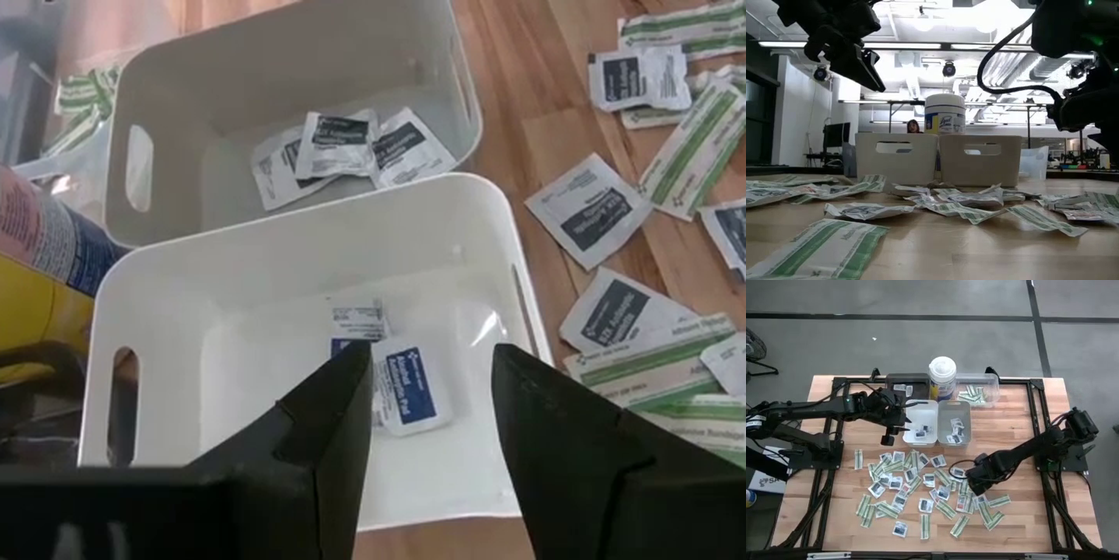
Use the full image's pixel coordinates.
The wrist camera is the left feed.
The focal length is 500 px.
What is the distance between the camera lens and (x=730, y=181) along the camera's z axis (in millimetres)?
267

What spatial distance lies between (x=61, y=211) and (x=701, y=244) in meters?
0.342

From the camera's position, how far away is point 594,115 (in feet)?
0.997

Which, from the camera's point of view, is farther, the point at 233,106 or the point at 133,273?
the point at 233,106

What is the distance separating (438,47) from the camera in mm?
298

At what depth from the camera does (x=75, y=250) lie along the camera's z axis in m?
0.272

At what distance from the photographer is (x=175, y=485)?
0.034m

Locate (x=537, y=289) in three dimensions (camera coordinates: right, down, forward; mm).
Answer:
(90, 6, 272)

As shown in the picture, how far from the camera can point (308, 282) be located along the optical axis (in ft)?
0.935

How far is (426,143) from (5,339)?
0.250 meters

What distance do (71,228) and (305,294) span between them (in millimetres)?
129

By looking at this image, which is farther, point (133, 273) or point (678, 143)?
point (678, 143)

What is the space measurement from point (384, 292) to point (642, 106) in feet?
0.633

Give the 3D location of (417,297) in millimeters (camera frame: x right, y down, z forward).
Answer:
(25, 10, 283)

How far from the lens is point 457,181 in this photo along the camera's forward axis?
21.7 centimetres

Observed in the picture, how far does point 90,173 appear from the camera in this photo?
1.030 feet

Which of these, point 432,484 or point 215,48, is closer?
point 432,484
